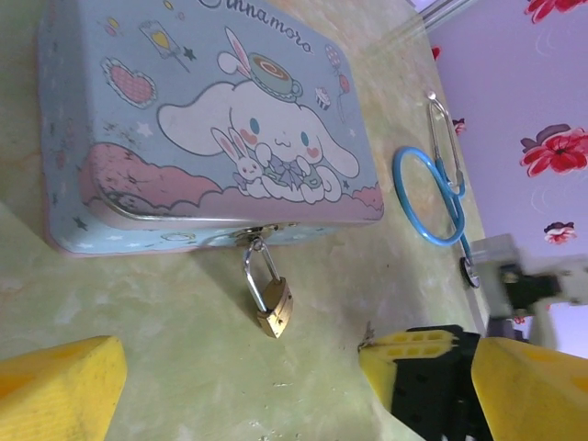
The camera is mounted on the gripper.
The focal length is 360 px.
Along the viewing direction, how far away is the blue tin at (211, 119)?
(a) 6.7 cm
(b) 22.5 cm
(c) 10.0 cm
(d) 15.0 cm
(d)
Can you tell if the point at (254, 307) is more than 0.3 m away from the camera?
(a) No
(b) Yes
(a)
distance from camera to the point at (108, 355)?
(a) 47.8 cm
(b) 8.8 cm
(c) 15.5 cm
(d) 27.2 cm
(b)
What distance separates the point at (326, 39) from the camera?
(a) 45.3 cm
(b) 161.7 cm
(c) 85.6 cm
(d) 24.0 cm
(d)
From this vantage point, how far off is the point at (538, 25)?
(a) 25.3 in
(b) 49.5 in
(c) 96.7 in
(a)
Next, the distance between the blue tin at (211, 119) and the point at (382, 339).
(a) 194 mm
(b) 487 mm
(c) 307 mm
(a)
